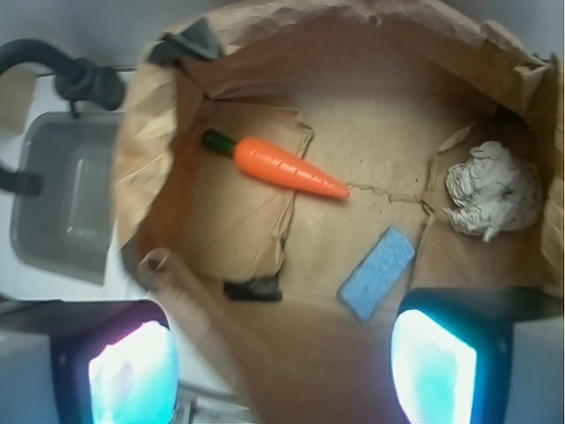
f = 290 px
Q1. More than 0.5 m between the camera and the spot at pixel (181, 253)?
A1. no

